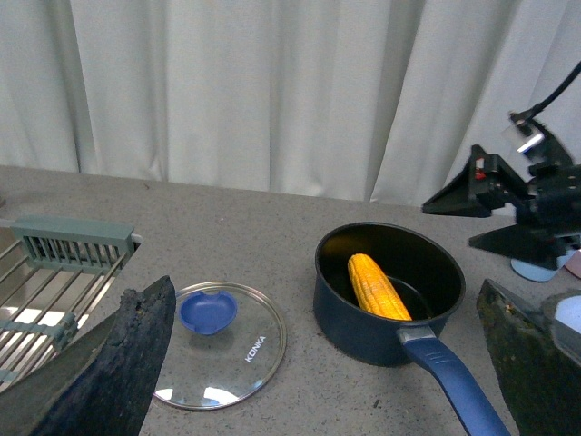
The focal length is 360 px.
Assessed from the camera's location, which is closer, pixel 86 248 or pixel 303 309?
pixel 303 309

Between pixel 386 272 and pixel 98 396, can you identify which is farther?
pixel 386 272

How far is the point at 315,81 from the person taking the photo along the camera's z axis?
1.952 ft

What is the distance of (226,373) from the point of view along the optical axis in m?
0.382

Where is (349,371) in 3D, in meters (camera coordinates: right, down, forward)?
(0.064, 0.161, 0.395)

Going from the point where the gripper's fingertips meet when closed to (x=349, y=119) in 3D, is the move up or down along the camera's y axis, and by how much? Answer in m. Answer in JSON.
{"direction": "up", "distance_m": 0.195}

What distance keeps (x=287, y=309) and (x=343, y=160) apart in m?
0.314

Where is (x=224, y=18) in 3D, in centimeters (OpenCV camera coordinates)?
(-10.0, -31.2, 54.7)

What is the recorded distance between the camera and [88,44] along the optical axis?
580 millimetres

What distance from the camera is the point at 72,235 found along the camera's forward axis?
1.895 ft

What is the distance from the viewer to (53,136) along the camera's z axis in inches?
27.41

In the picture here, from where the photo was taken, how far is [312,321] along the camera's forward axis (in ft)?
1.483

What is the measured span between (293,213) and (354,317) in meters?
0.316

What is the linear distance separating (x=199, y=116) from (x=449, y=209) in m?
0.469

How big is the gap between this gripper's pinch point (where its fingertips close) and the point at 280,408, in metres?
0.302

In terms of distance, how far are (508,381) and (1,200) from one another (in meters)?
0.803

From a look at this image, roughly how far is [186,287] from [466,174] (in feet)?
1.198

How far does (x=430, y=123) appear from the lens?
0.608 meters

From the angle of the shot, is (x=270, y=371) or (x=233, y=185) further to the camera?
(x=233, y=185)

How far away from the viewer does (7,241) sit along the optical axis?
61.5 cm

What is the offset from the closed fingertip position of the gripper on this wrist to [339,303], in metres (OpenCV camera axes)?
(0.040, 0.065, 0.275)

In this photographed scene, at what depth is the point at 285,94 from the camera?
618mm

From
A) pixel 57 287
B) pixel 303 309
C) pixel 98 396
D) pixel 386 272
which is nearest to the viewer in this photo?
pixel 98 396

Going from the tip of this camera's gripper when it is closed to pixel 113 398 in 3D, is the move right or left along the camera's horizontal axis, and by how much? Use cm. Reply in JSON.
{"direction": "left", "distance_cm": 4.5}

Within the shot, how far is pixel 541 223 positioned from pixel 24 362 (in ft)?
1.932

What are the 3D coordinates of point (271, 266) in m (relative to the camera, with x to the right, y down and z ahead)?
(-0.027, 0.063, 0.535)

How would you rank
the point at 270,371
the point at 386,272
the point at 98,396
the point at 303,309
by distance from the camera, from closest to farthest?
the point at 98,396 < the point at 270,371 < the point at 303,309 < the point at 386,272
